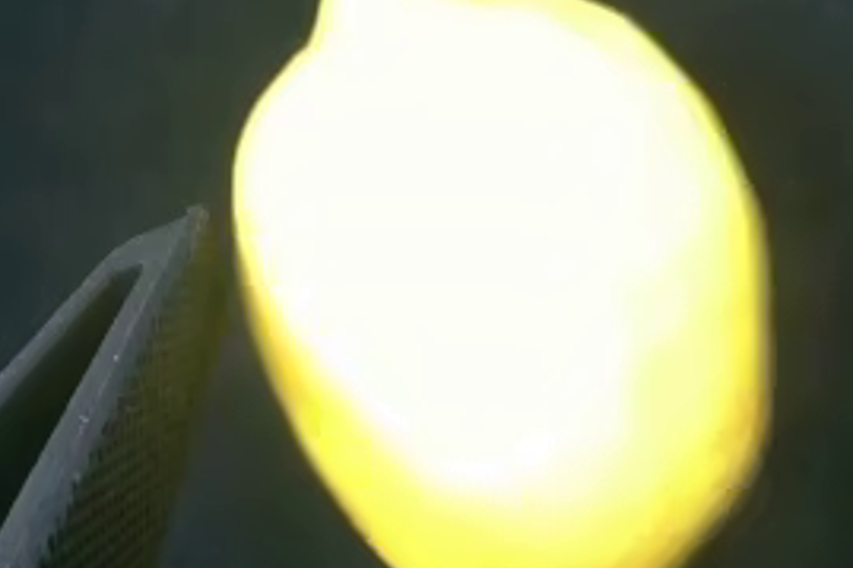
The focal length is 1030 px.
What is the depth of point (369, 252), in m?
0.11
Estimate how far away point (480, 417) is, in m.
0.10
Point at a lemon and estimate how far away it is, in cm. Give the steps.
Position in the image: (508, 299)
Endpoints: (245, 295), (765, 295)
Size in the image = 765 - 245 = 520 px
True size ≈ 5.6 cm
Depth = focal length * true size / size in the image = 1030 * 5.6 / 520 = 11.1 cm
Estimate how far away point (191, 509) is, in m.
0.17
